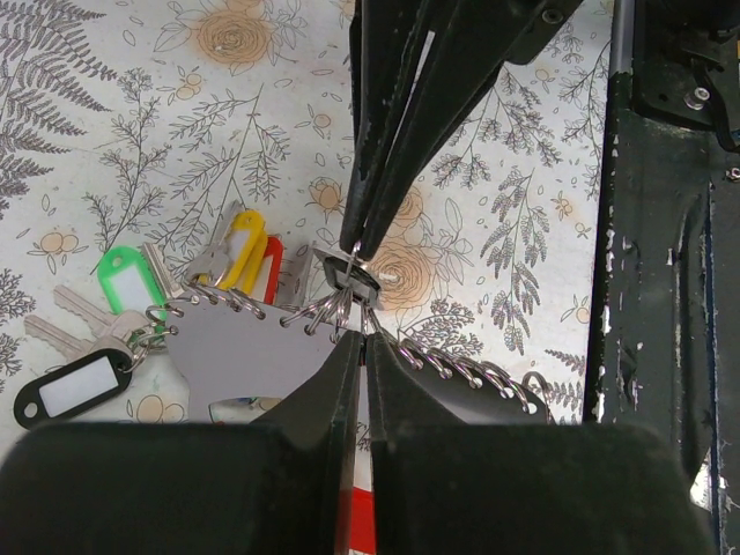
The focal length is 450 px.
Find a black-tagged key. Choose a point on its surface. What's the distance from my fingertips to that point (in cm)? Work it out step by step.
Where the fingertips would meet: at (361, 339), depth ~ 14.9 cm
Black-tagged key: at (90, 380), depth ~ 19.1 cm
Ahead = object depth - fingertip depth = 19.1 - 14.9 = 4.2 cm
Right of the fingertips ~ -11.7 cm
Down from the fingertips ~ 2.3 cm
Total distance = sqrt(ahead**2 + right**2 + down**2) = sqrt(4.2**2 + (-11.7)**2 + 2.3**2) = 12.6 cm
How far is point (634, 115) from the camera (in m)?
0.284
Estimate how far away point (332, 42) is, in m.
0.271
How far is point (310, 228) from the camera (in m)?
0.230
